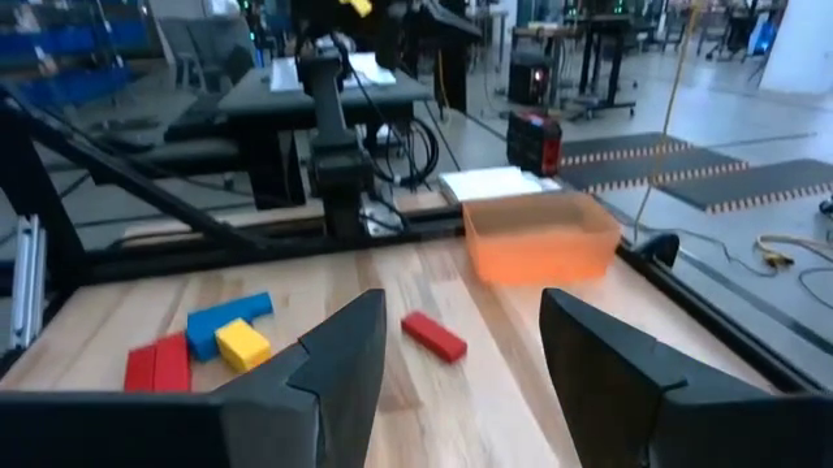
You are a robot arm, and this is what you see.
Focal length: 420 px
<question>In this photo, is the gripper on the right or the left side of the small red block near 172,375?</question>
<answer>Right.</answer>
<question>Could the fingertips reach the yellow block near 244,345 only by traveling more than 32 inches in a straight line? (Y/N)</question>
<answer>N.</answer>
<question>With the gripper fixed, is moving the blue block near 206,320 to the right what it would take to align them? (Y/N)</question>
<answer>Y.</answer>
